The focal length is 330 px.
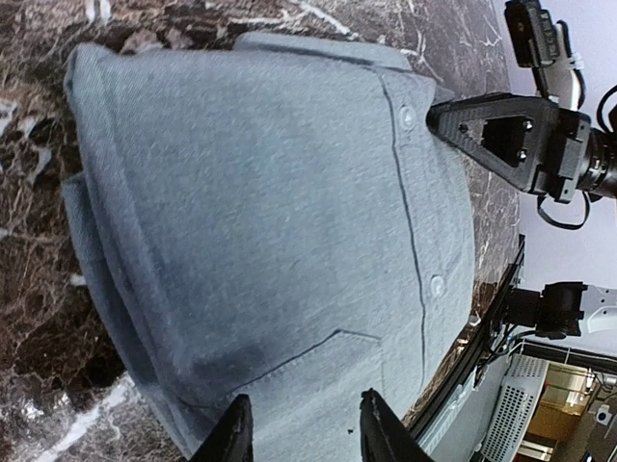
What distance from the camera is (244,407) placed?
82 millimetres

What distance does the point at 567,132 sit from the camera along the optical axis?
160mm

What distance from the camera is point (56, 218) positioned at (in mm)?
84

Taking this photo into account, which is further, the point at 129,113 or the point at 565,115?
the point at 565,115

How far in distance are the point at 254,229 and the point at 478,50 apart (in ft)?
1.348

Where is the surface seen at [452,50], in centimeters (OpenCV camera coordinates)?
(15.3, -18.3, 27.4)

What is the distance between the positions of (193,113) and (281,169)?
0.113ft

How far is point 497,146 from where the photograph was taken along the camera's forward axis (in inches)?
8.10

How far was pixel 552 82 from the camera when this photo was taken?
0.173m

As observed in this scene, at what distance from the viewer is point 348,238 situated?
12.6 centimetres

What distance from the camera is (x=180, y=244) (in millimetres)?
89

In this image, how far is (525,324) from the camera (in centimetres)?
43.9

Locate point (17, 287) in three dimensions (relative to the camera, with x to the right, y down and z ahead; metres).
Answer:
(-0.088, 0.017, 0.076)

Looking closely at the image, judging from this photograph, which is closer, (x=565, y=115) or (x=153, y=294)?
(x=153, y=294)

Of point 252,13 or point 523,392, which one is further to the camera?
point 523,392

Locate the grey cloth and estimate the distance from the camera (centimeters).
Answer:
(260, 212), 10.3 centimeters

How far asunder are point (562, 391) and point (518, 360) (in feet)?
23.047

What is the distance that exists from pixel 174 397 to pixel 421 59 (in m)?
0.272
